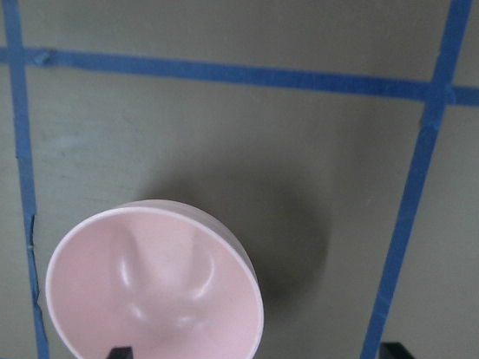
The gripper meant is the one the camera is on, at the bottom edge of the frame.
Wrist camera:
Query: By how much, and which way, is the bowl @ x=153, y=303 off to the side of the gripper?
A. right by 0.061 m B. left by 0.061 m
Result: B.
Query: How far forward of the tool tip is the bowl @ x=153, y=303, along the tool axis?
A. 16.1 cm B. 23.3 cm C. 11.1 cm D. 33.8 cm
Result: C.
